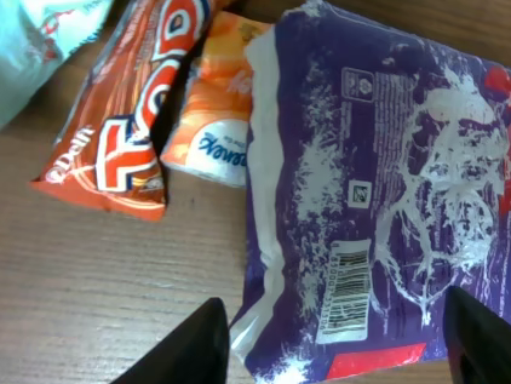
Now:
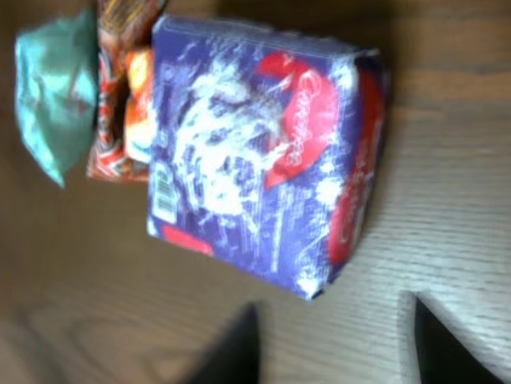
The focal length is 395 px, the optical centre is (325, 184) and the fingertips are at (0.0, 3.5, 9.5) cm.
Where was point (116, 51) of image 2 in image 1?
[216, 4]
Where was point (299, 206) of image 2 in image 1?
out of view
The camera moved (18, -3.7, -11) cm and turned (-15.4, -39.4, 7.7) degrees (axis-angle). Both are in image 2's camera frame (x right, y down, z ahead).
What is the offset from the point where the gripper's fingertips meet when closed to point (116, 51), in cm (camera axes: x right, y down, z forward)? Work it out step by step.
Match in image 1: (216, 4)
Lens distortion: small
Without the rotation = (216, 4) rotated by (15.4, 39.4, -7.7) degrees = (469, -158)
Shift in x = 469 − 116 = 353 px
Pixels from centre = 469 − 325 = 144 px
Depth = (focal length × move right − pixels from centre × move ahead) / shift = (395 × 18 − 144 × (-11)) / 353 = (7110 − (-1584)) / 353 = 8694 / 353 = 24.6 cm
Right of the camera ≈ -13.2 cm
Down from the camera ≈ -8.4 cm
Offset = (right, down, depth) − fingertips = (-13.2, -8.4, 24.6) − (0.0, 3.5, 9.5) = (-13.2, -11.9, 15.1) cm
Would the fingertips close on that exact spot? no
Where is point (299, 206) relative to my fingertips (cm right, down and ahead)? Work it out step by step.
Match in image 1: out of view, so can't triangulate
Depth by eye ≈ 18.4 cm
Right of the camera = (x − centre x) × depth / focal length = (299 − 325) × 18.4 / 395 = -1.2 cm
Down from the camera = (y − centre y) × depth / focal length = (206 − 184) × 18.4 / 395 = 1.0 cm
Offset = (right, down, depth) − fingertips = (-1.2, 1.0, 18.4) − (0.0, 3.5, 9.5) = (-1.2, -2.5, 8.9) cm
Would the fingertips close on that exact spot? no
